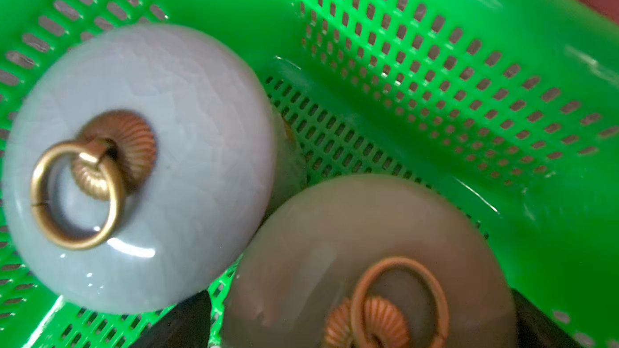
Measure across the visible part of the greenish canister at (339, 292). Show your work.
True size ≈ 7.6 cm
Edges: (229, 292), (511, 292)
Size in pixels = 511 − 229 = 282 px
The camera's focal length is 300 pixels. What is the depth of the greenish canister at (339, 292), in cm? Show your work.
Distance = focal length × true size ÷ size in pixels = 300 × 7.6 ÷ 282 = 8.1 cm
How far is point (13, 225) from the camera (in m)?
0.083
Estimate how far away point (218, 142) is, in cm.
8.1
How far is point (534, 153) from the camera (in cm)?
12.6
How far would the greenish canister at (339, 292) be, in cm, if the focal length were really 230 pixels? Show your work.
Distance = focal length × true size ÷ size in pixels = 230 × 7.6 ÷ 282 = 6.2 cm
